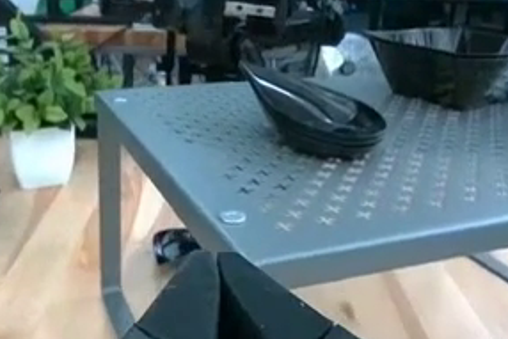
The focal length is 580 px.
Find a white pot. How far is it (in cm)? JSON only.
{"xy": [43, 149], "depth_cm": 58.1}
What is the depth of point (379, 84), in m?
0.40
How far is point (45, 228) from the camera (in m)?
0.53
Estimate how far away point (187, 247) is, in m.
0.47
